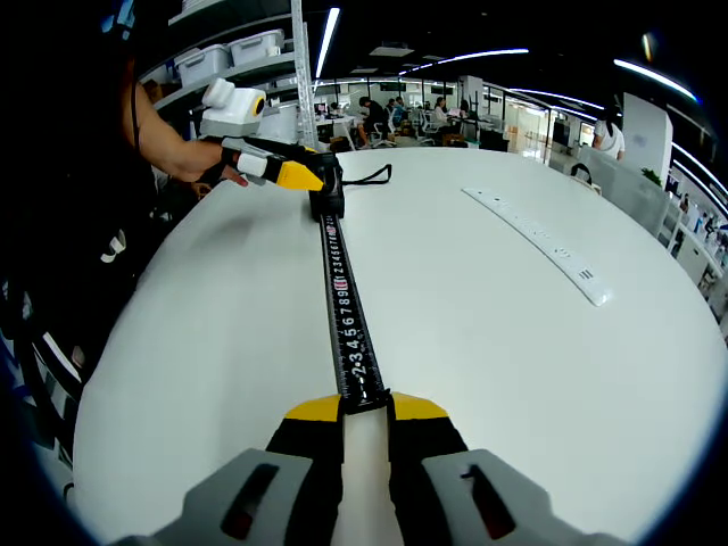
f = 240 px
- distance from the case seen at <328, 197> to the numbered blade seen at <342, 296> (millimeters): 155
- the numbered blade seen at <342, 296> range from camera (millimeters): 184
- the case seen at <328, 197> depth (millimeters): 284
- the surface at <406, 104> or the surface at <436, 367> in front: surface at <436, 367>
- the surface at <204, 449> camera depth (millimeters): 96
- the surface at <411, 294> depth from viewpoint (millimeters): 194
